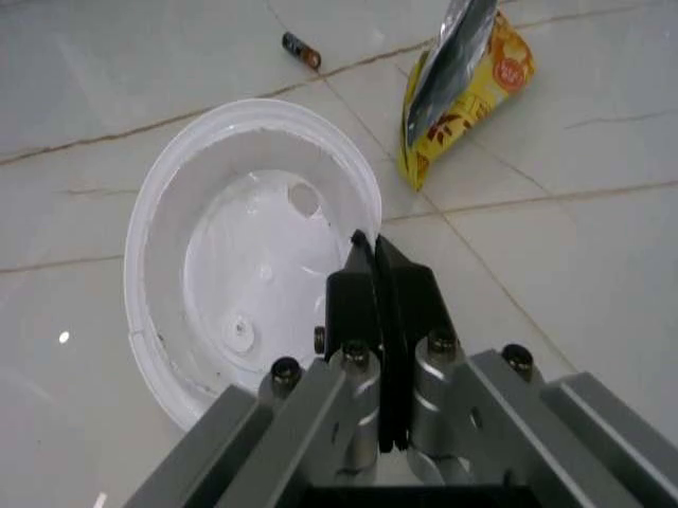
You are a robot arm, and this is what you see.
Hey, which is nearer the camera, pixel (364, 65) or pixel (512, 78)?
pixel (512, 78)
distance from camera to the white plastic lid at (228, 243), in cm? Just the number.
16.9
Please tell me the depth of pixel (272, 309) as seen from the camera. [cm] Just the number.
16.2
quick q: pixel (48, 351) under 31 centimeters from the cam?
yes
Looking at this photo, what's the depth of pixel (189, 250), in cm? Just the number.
16.7
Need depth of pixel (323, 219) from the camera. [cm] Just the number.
17.0
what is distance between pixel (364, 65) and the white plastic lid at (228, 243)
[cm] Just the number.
13.9
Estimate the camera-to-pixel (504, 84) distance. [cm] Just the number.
18.3
